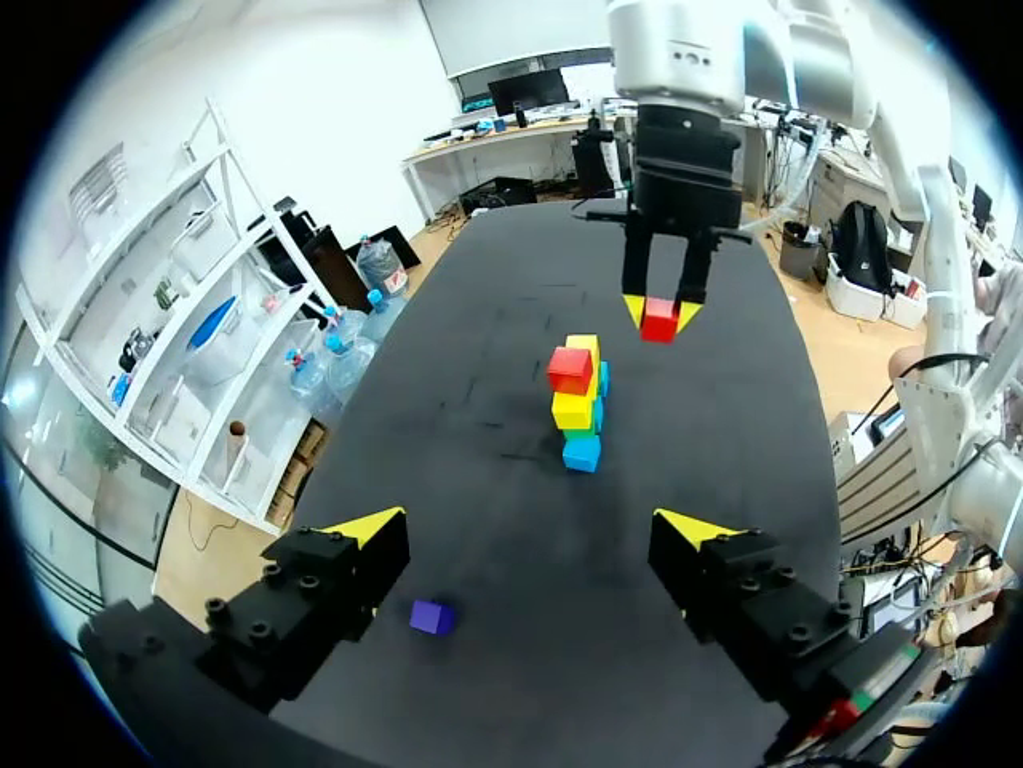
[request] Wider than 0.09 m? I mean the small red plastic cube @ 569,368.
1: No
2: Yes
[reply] 1
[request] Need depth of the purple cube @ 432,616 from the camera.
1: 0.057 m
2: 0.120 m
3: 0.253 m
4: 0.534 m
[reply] 3
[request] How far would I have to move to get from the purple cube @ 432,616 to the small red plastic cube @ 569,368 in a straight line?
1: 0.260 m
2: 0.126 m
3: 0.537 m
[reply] 1
